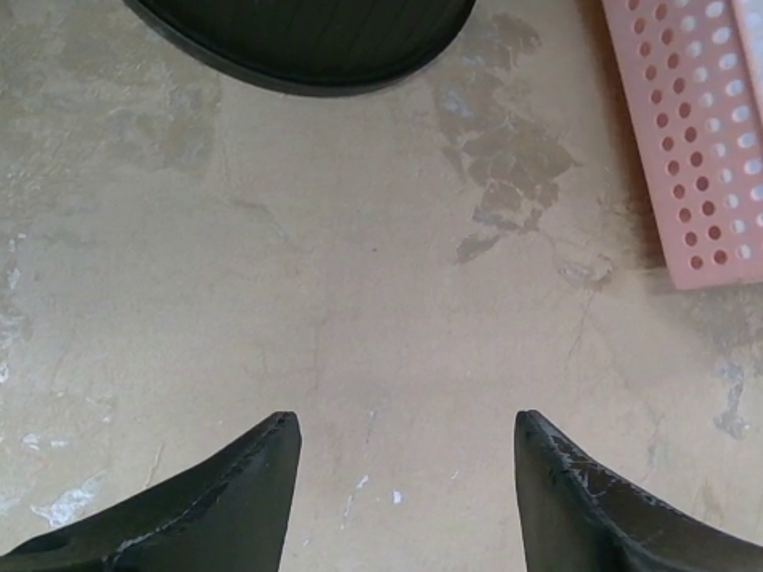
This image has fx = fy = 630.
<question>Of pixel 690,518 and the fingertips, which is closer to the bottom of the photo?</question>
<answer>pixel 690,518</answer>
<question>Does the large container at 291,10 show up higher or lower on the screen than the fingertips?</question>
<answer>higher</answer>
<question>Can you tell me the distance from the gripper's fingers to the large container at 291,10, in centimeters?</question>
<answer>22.0</answer>
